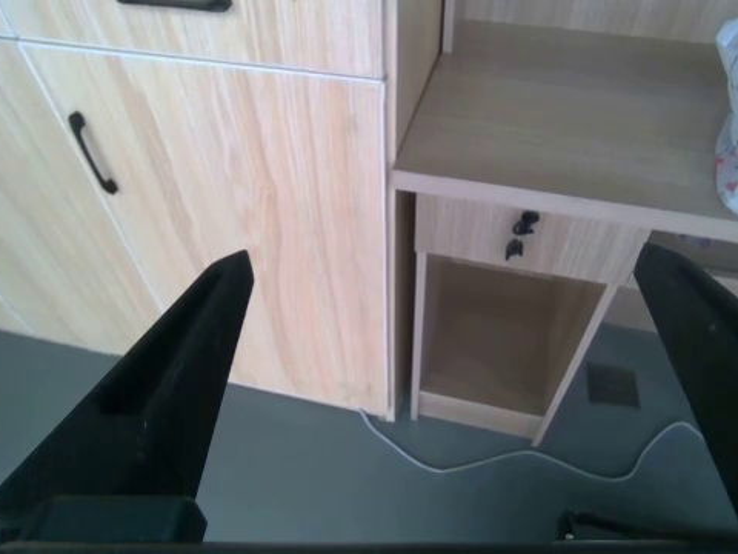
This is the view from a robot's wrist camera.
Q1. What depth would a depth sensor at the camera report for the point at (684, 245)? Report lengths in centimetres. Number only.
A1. 59.6

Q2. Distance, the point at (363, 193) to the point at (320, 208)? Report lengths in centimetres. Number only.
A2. 6.4

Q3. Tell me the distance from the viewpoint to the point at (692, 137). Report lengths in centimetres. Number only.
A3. 59.2

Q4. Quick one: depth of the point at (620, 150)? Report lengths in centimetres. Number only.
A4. 58.0

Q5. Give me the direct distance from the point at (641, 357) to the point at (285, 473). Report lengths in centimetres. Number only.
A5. 77.8

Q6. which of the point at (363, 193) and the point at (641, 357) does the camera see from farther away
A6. point at (641, 357)

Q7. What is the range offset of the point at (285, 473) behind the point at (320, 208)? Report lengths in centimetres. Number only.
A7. 32.6

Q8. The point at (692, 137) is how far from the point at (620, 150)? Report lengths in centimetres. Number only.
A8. 9.7

